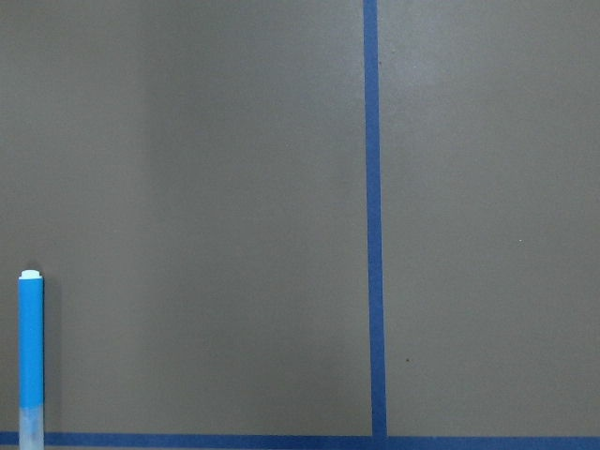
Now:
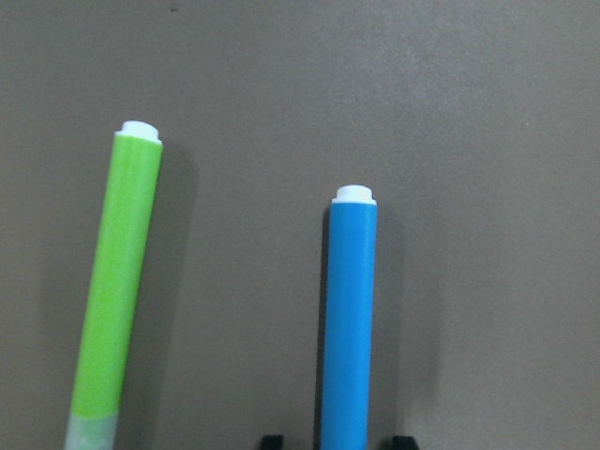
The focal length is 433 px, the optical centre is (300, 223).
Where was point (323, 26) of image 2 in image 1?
[21, 195]
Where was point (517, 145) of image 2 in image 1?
[111, 242]
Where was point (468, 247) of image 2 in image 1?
[90, 293]
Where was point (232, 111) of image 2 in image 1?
out of view
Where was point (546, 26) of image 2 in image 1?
[122, 183]
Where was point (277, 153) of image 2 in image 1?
[2, 256]
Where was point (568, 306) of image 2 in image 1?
[138, 318]
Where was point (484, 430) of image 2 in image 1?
[101, 381]
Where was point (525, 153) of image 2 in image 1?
[114, 245]
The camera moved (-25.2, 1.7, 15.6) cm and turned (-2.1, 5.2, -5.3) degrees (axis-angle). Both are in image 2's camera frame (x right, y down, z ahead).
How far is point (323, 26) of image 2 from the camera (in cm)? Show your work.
Match in image 1: (21, 195)
Lens distortion: small
Without the rotation = (21, 195) rotated by (2.1, -5.2, 5.3) degrees = (-35, 147)
Disparity in x = -35 - 323 = -358 px
Pixels from centre = -35 - 300 = -335 px
Depth = (focal length · move right - pixels from centre · move ahead) / disparity = (433 · (-25.2) - (-335) · 15.6) / (-358) = (-10911.6 - (-5226)) / (-358) = -5685.6 / (-358) = 15.9 cm
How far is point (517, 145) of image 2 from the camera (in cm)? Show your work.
Match in image 1: (111, 242)
Lens distortion: small
Without the rotation = (111, 242) rotated by (2.1, -5.2, 5.3) degrees = (62, 206)
Disparity in x = 62 - 517 = -455 px
Pixels from centre = 62 - 300 = -238 px
Depth = (focal length · move right - pixels from centre · move ahead) / disparity = (433 · (-25.2) - (-238) · 15.6) / (-455) = (-10911.6 - (-3712.8)) / (-455) = -7198.8 / (-455) = 15.8 cm
